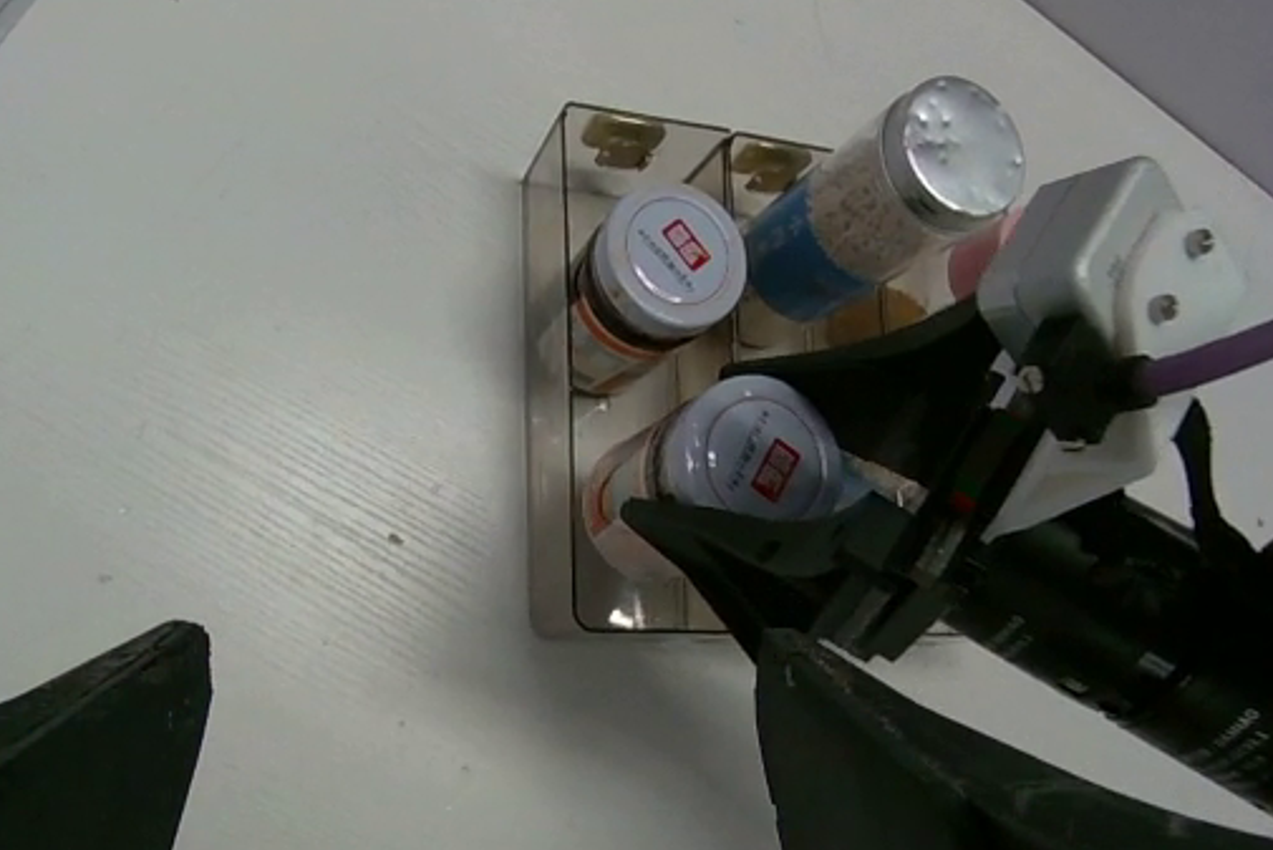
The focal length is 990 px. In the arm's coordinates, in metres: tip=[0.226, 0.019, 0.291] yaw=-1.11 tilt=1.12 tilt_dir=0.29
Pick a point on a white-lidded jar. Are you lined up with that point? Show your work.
White-lidded jar: pixel (747, 450)
Spot straight below the gripper: (278, 706)
Error right in the picture ≈ 0.130 m
Error up in the picture ≈ 0.080 m
Picture right, in the arm's axes = (cos(yaw), sin(yaw)) = (cos(-1.11), sin(-1.11)) = (0.445, -0.896)
Picture up, in the arm's axes = (-sin(yaw), cos(yaw)) = (0.896, 0.445)
Move = error right * picture right + error up * picture up = 0.130 * (0.445, -0.896) + 0.080 * (0.896, 0.445) = (0.130, -0.081) m
New position = tip + move = (0.226, 0.019) + (0.130, -0.081) = (0.356, -0.062) m
Distance to move = sqrt(0.130^2 + (-0.081)^2) = 0.153 m
Lined up (within 0.02 m)? 0.153 >= 0.02, so no
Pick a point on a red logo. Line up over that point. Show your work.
Red logo: pixel (679, 235)
Spot straight below the gripper: (278, 706)
Error right in the picture ≈ 0.133 m
Error up in the picture ≈ 0.181 m
Picture right, in the arm's axes = (cos(yaw), sin(yaw)) = (cos(-1.11), sin(-1.11)) = (0.445, -0.896)
Picture up, in the arm's axes = (-sin(yaw), cos(yaw)) = (0.896, 0.445)
Move = error right * picture right + error up * picture up = 0.133 * (0.445, -0.896) + 0.181 * (0.896, 0.445) = (0.221, -0.039) m
New position = tip + move = (0.226, 0.019) + (0.221, -0.039) = (0.447, -0.020) m
Distance to move = sqrt(0.221^2 + (-0.039)^2) = 0.224 m
Lined up before the move (within 0.02 m)? 0.224 >= 0.02, so no
